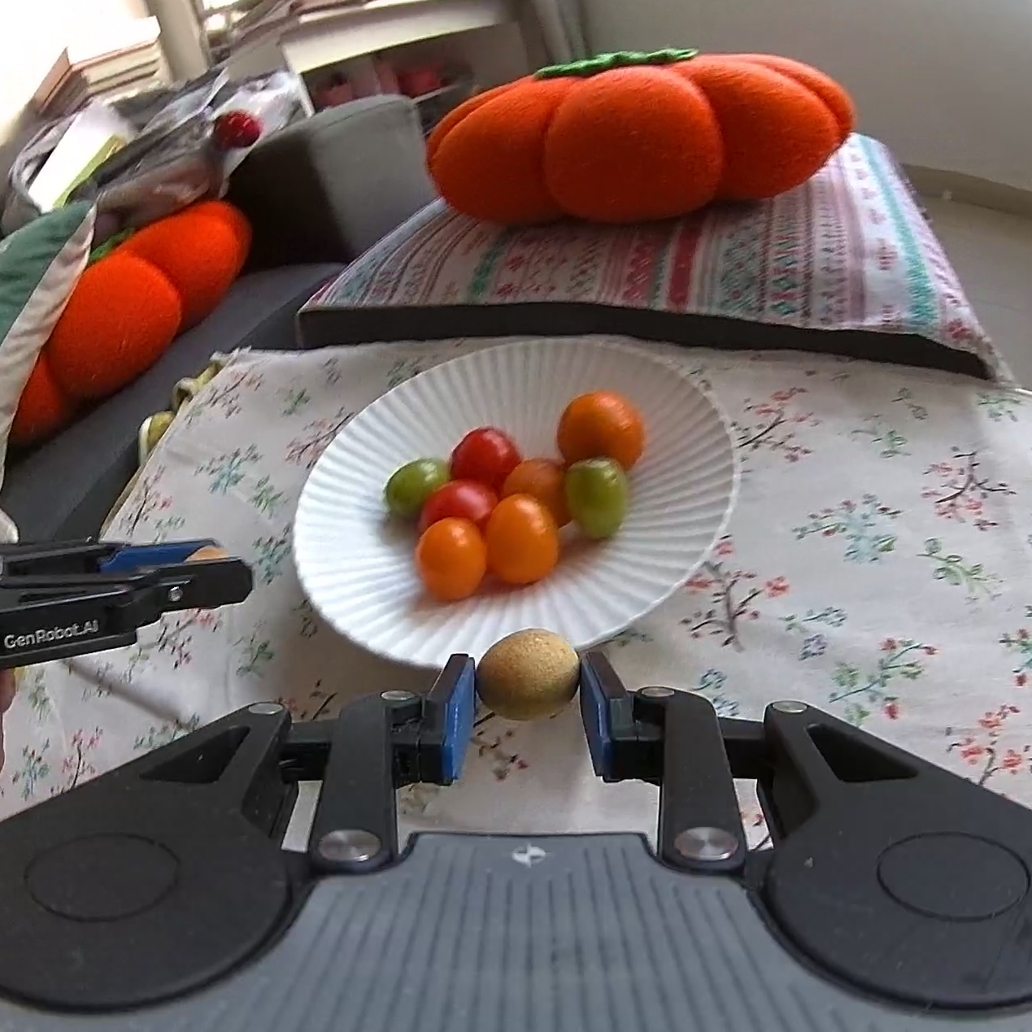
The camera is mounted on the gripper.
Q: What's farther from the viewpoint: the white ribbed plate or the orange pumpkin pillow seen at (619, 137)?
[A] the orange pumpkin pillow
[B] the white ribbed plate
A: [A] the orange pumpkin pillow
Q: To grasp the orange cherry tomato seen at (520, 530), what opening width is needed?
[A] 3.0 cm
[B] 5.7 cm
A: [A] 3.0 cm
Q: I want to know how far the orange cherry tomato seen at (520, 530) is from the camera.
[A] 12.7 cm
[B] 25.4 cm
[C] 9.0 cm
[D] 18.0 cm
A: [B] 25.4 cm
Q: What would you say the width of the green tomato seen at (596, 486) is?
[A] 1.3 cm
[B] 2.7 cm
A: [B] 2.7 cm
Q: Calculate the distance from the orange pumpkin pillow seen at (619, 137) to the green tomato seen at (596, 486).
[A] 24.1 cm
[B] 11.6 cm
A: [A] 24.1 cm
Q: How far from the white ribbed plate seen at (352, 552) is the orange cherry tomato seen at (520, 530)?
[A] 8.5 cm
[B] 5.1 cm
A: [A] 8.5 cm
